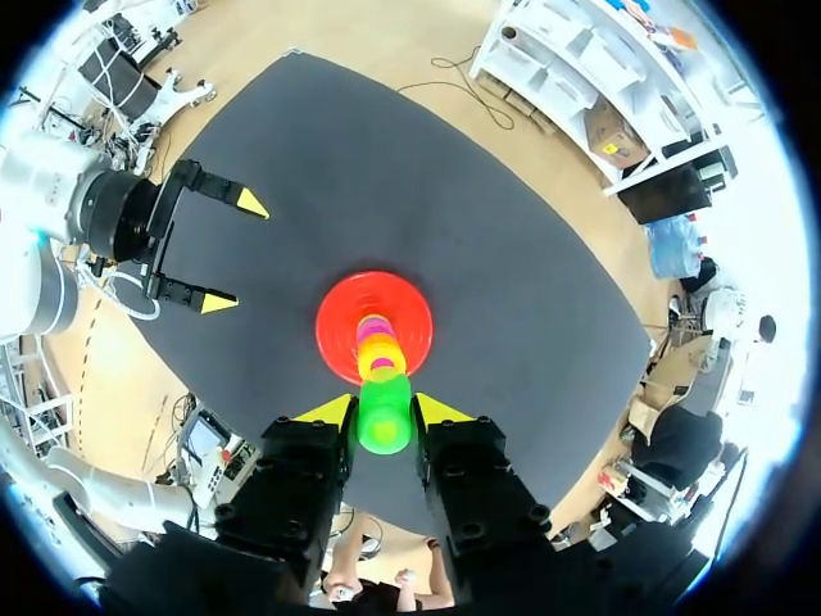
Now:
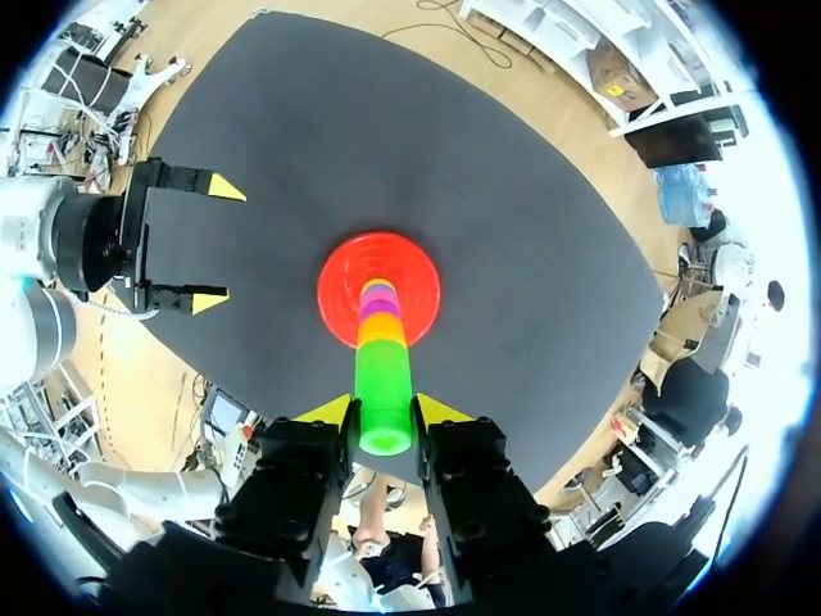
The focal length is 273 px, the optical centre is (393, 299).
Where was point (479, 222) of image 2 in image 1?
[472, 269]
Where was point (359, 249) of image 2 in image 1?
[359, 286]
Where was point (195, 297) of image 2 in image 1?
[207, 296]
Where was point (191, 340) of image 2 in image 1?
[188, 350]
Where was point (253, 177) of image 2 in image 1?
[271, 202]
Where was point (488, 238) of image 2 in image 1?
[480, 284]
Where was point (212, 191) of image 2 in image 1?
[240, 203]
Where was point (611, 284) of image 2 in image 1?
[597, 331]
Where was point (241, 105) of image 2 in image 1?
[266, 137]
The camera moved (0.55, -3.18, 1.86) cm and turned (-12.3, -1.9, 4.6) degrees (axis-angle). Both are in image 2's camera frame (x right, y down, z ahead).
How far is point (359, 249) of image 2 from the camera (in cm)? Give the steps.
Match in image 1: (359, 286)
Lens distortion: small
Corrected for the turn = (359, 286) rotated by (12.3, 1.9, -4.6) degrees = (364, 228)
Disparity in y = 228 − 249 = -21 px
Pixels from centre = 228 − 299 = -71 px
Depth = (focal length × move down − pixels from centre × move ahead) / disparity = (273 × (-3.18) − (-71) × 1.86) / (-21) = (-868.14 − (-132.06)) / (-21) = -736.08 / (-21) = 35.1 cm
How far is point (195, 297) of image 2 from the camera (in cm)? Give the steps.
Match in image 1: (207, 296)
Lens distortion: too large to triangulate
Depth by eye ≈ 19.2 cm
